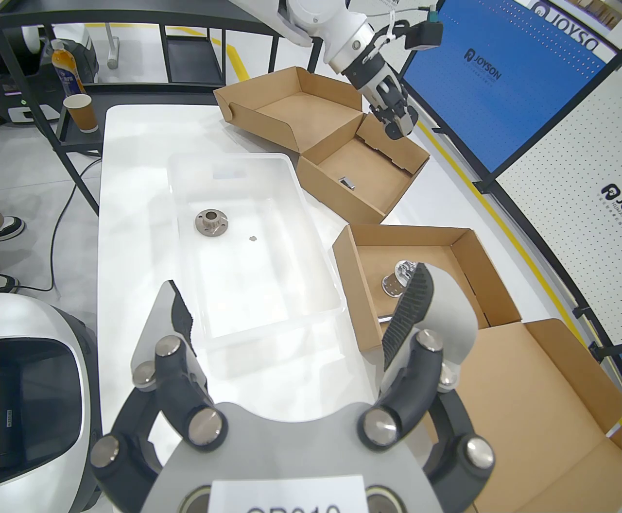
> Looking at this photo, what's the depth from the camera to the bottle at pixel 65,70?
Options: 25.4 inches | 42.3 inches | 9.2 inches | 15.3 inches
25.4 inches
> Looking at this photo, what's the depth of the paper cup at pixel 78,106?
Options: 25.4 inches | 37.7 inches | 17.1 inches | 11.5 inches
25.4 inches
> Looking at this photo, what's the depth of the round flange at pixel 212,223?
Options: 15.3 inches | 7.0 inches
15.3 inches
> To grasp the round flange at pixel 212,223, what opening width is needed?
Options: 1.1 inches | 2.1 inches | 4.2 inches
2.1 inches
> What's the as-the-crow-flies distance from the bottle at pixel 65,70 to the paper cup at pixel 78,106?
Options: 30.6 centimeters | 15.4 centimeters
15.4 centimeters
